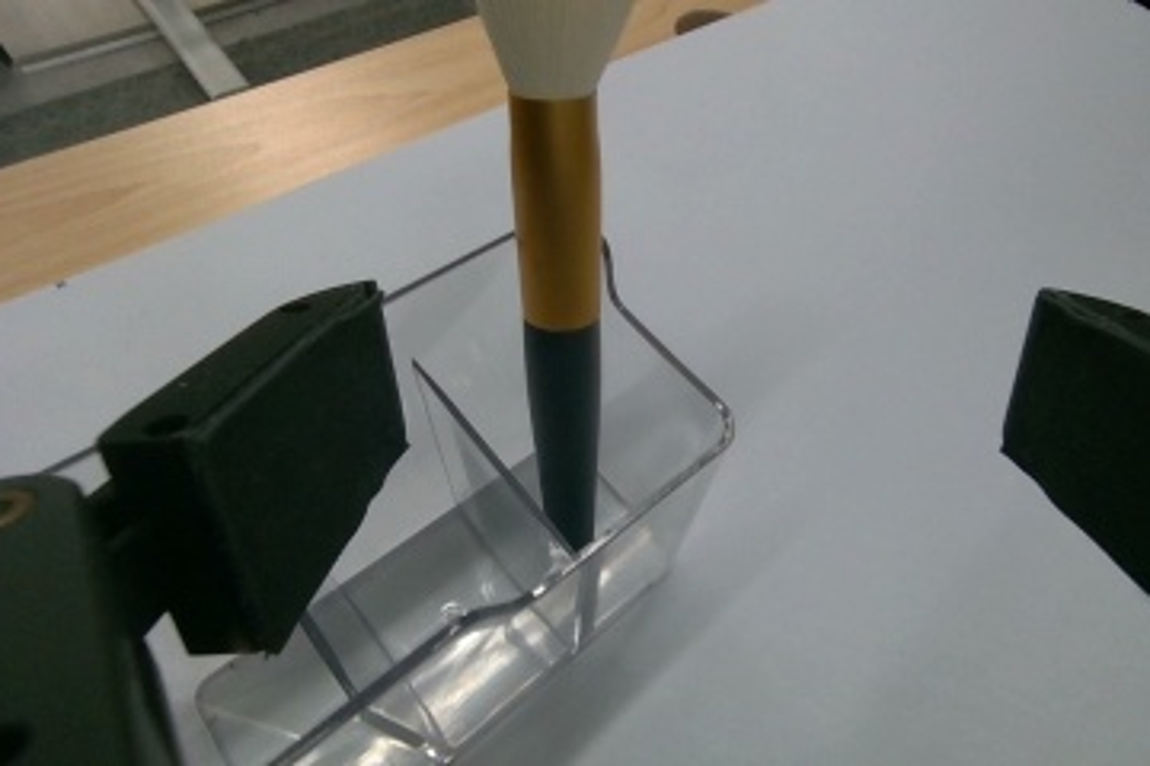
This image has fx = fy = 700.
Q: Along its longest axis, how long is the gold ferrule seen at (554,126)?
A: 0.044m
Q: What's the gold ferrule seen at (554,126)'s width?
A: 0.016m
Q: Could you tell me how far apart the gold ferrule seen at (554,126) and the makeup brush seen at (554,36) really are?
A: 0.015m
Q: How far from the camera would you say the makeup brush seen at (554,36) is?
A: 0.111m
